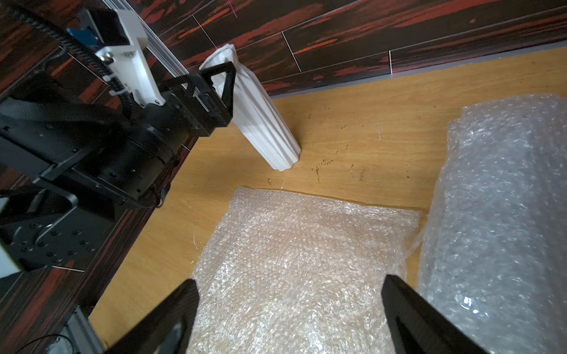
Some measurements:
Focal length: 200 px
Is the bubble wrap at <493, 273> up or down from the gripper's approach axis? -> down
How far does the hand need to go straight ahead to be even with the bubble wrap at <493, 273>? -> 4.7 cm
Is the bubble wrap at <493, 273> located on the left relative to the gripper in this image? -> no
